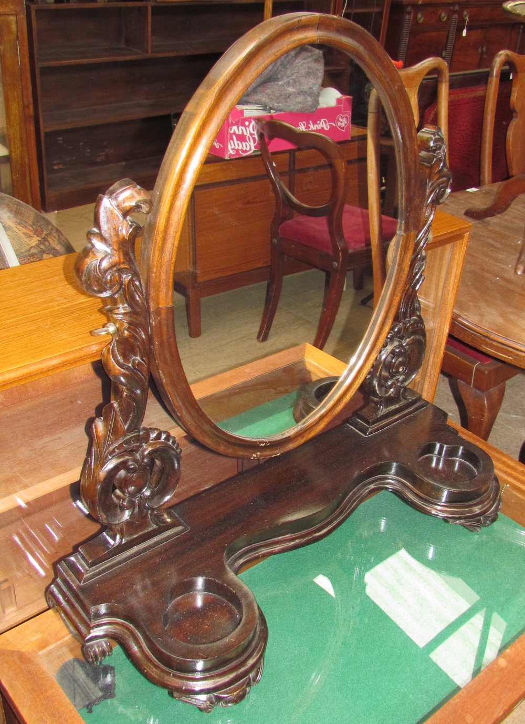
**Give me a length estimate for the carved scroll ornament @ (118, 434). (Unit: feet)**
1.5 ft.

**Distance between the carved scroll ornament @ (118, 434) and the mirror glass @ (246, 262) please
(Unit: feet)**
1.0 ft.

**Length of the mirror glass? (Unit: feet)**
1.8 ft.

